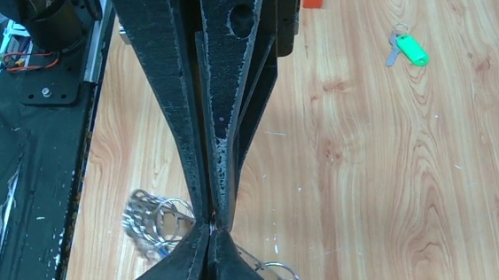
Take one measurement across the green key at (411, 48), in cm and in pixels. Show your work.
Physical size: about 4.9 cm
Opposite edges: (398, 36), (427, 64)
Size in the image = sqrt((427 - 398)^2 + (64 - 36)^2) = 40 px
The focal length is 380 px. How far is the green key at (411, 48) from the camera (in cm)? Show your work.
Distance from the camera = focal length * physical size / size in the image = 380 * 4.9 / 40 = 46.6 cm
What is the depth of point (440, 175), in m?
0.407
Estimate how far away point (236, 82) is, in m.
0.120
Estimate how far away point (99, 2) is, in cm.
51.4
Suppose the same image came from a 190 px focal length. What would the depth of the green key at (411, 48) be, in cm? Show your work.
Distance from the camera = focal length * physical size / size in the image = 190 * 4.9 / 40 = 23.3 cm
